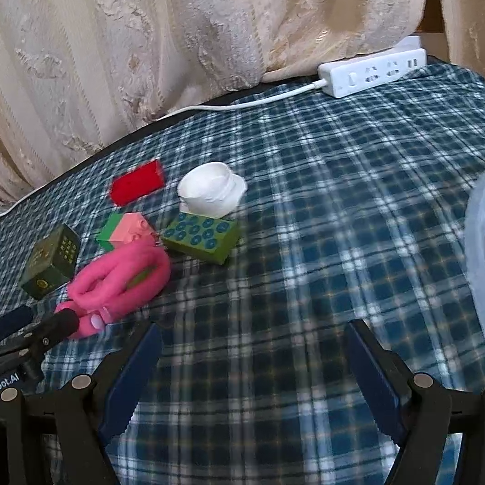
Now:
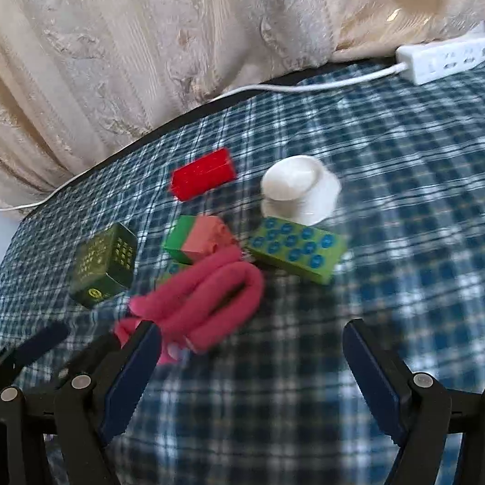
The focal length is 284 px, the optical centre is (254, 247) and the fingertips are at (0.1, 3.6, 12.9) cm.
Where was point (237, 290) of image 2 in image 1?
[146, 271]
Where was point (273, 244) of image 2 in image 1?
[180, 233]
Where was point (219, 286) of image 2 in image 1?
[131, 267]
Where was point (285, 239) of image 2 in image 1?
[190, 229]
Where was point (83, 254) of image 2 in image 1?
[35, 252]
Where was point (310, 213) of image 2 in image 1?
[217, 208]
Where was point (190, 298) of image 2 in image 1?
[107, 278]
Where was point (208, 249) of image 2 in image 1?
[128, 239]
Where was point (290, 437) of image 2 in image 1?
[186, 395]
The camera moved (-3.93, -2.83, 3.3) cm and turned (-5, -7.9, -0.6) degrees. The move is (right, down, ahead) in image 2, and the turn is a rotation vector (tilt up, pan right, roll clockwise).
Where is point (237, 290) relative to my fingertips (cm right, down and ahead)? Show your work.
Match in image 1: (146, 271)
Lens distortion: too large to triangulate
Depth ≈ 17.6 cm
Right of the camera = (x − centre x) × depth ÷ focal length = (237 − 254) × 17.6 ÷ 284 = -1.1 cm
Down from the camera = (y − centre y) × depth ÷ focal length = (290 − 247) × 17.6 ÷ 284 = 2.7 cm
From the fingertips = (right, down, depth) − fingertips = (-1.1, 2.7, 17.6) − (0.1, 3.6, 12.9) = (-1.2, -0.9, 4.7) cm
If I closed now, would that point be between the fingertips? no
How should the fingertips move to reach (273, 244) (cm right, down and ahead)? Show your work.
Match in image 1: (180, 233)
Lens distortion: small
With the camera's turn undone = (180, 233) rotated by (5, 7.9, 0.6) degrees = (220, 208)
Shift in x = 220 − 273 = -53 px
Pixels from centre = 220 − 254 = -34 px
Depth = (focal length × move right − pixels from centre × move ahead) ÷ shift = (284 × (-3.93) − (-34) × 3.3) ÷ (-53) = (-1116.12 − (-112.2)) ÷ (-53) = -1003.92 ÷ (-53) = 18.9 cm
Right of the camera = (x − centre x) × depth ÷ focal length = (273 − 254) × 18.9 ÷ 284 = 1.3 cm
Down from the camera = (y − centre y) × depth ÷ focal length = (244 − 247) × 18.9 ÷ 284 = -0.2 cm
From the fingertips = (right, down, depth) − fingertips = (1.3, -0.2, 18.9) − (0.1, 3.6, 12.9) = (1.2, -3.8, 6.0) cm
If I closed now, would that point be between the fingertips? no
